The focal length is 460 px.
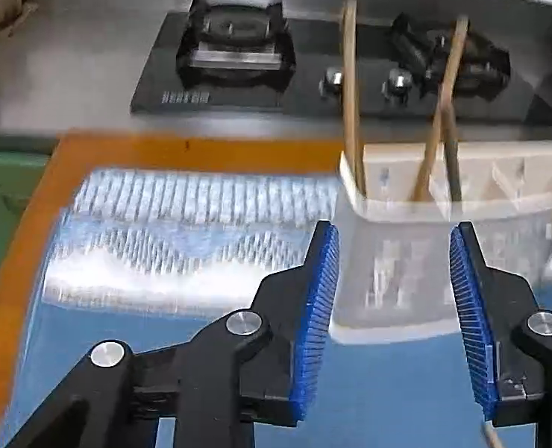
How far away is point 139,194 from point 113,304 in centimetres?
14.0

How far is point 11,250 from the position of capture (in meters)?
0.407

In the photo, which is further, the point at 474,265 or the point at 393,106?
the point at 393,106

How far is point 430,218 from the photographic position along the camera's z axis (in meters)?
0.264

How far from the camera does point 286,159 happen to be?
546 millimetres

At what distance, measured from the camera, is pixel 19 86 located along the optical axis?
0.649 metres

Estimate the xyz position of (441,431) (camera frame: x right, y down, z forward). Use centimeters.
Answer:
(10.8, 15.9, 30.0)

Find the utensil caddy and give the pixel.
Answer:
(453,226)

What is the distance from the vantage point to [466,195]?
33.9 cm

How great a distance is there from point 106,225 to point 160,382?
38.1 cm

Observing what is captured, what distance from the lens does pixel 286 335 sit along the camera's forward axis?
0.084 meters

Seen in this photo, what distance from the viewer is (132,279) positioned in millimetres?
389

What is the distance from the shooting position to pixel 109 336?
34.7cm

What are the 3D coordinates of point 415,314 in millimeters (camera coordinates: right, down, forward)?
(105, 73, 345)

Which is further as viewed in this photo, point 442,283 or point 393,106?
point 393,106

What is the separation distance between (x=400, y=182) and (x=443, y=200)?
0.148 ft

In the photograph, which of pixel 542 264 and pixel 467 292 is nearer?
pixel 467 292

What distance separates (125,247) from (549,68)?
992mm
